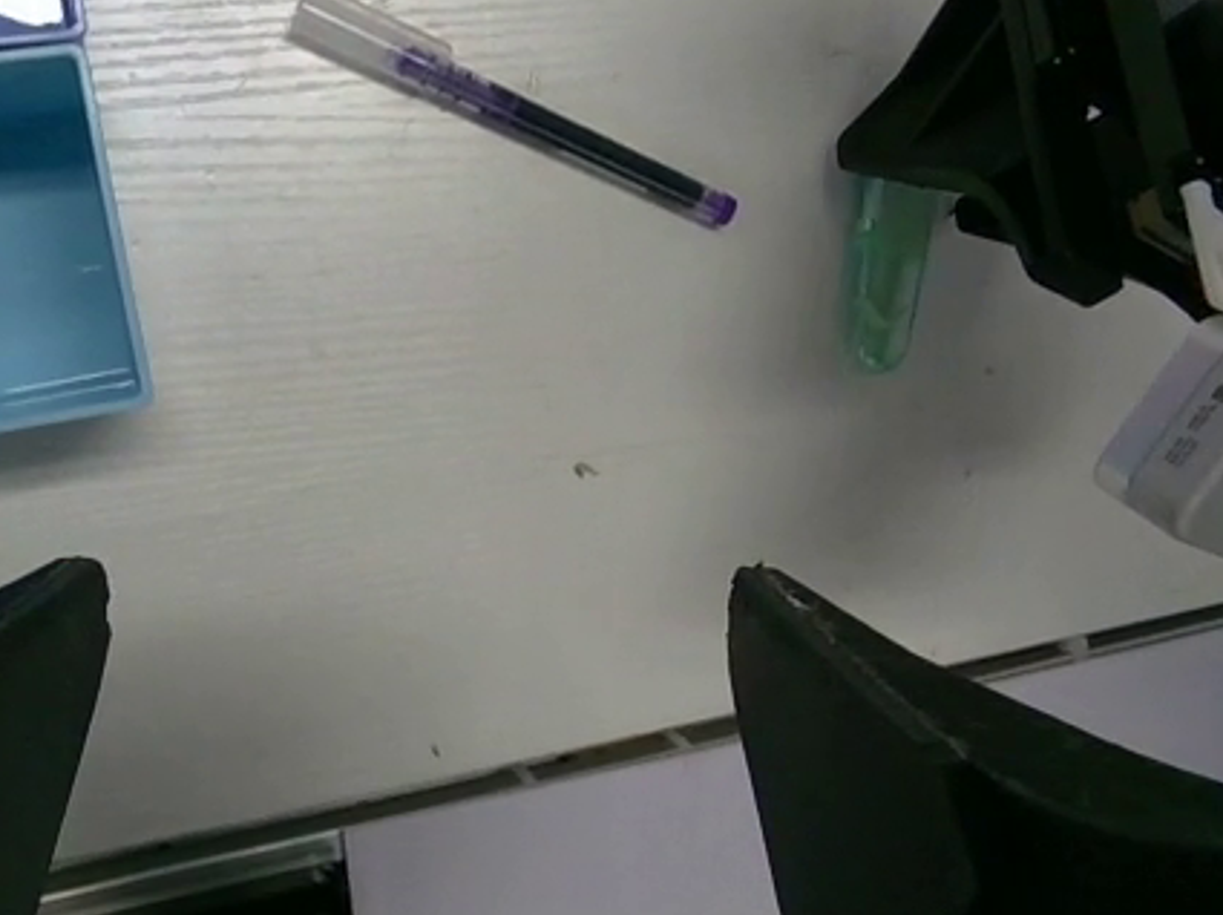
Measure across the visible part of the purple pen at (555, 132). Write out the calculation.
True size ≈ 14.1 cm
Edges: (300, 8), (732, 218)
Apparent size = √((732 - 300)² + (218 - 8)²) = 480 px
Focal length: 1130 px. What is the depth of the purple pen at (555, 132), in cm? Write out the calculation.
Distance from the camera = focal length × true size / apparent size = 1130 × 14.1 / 480 = 33.2 cm
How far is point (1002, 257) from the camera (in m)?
0.38
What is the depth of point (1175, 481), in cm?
22.5
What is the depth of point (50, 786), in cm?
13.2
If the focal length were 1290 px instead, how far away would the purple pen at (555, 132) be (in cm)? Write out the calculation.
Distance from the camera = focal length × true size / apparent size = 1290 × 14.1 / 480 = 37.9 cm
